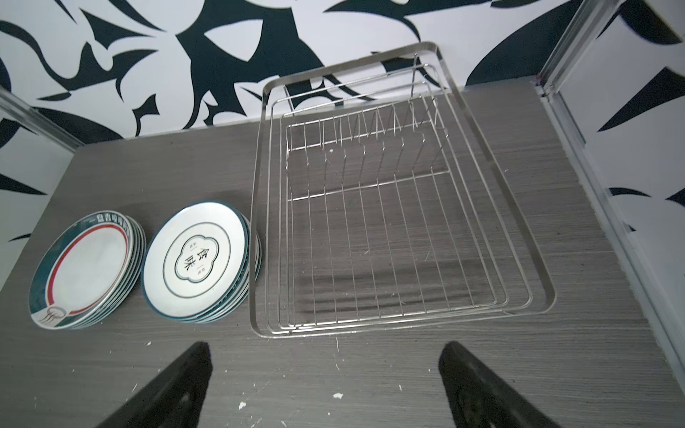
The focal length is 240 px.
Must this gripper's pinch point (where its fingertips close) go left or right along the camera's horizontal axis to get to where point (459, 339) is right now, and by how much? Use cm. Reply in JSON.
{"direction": "right", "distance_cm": 17.6}

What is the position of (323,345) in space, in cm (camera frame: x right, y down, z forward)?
(-0.5, 17.3, 34.4)

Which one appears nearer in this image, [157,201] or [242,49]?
[242,49]

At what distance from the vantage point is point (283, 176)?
1.594 ft

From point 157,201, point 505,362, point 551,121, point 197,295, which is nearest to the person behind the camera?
point 505,362

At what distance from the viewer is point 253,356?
0.358 meters

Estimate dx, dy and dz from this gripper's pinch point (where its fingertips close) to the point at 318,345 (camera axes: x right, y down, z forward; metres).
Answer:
(-0.011, 0.124, 0.252)

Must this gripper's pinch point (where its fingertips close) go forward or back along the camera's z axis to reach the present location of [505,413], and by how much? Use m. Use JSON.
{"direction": "back", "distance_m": 0.032}

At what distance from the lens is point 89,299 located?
41.9 cm

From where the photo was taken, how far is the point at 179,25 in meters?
0.438

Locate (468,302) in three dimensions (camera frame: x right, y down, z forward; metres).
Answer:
(0.197, 0.112, 0.331)

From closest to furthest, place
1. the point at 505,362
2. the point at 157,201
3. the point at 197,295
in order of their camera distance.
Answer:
the point at 505,362 → the point at 197,295 → the point at 157,201

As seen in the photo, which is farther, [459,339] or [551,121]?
[551,121]

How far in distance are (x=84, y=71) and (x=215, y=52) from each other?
0.303 meters

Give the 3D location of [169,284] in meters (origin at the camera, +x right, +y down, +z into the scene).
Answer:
(-0.253, 0.102, 0.386)

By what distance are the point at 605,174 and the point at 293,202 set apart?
21.15 inches

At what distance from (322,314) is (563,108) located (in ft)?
1.960

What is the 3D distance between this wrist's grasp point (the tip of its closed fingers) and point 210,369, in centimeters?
4.4

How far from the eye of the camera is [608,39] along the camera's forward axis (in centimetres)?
38.6

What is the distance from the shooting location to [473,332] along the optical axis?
31.6 centimetres

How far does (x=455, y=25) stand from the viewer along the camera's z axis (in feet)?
1.392

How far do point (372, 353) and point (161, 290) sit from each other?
335 mm

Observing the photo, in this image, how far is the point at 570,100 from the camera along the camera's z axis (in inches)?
18.14

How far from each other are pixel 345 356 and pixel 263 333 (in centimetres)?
12.9

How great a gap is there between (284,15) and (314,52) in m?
0.077

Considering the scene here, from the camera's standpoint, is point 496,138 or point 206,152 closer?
point 496,138

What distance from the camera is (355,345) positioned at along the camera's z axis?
33.6 cm
